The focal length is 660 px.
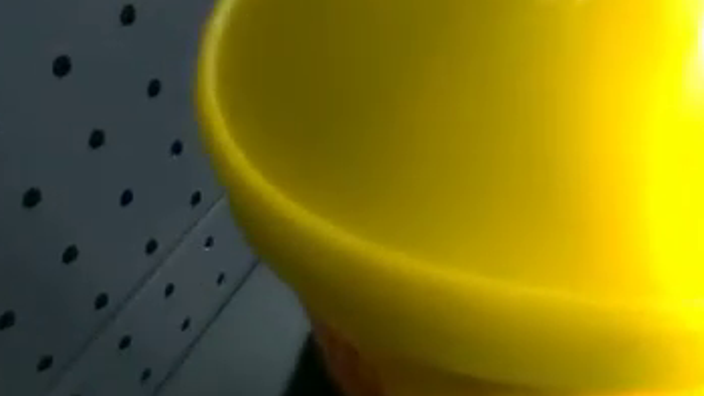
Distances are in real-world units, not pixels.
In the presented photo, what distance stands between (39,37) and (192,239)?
0.105 m

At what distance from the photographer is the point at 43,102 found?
0.646 ft

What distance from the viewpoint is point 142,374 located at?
0.265 m

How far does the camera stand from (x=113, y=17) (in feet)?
0.689

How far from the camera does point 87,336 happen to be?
9.27 inches

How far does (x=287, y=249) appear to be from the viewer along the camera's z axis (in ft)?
0.163

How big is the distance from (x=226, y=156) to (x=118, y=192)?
0.628 feet

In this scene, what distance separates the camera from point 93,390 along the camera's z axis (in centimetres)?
24.3

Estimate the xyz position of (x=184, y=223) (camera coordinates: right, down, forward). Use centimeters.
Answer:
(-6.4, 1.1, 26.7)

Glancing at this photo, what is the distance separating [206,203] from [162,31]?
0.241 ft

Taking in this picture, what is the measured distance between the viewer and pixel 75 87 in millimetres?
205

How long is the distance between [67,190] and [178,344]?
0.093 m

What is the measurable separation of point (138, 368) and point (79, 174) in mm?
86

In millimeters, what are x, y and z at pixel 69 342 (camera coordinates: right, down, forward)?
(-94, 49, 229)

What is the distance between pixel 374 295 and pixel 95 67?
0.608ft

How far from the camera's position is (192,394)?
0.896 ft

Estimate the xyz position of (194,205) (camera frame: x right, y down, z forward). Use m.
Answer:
(-0.061, 0.004, 0.271)

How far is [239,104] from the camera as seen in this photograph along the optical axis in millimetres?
57
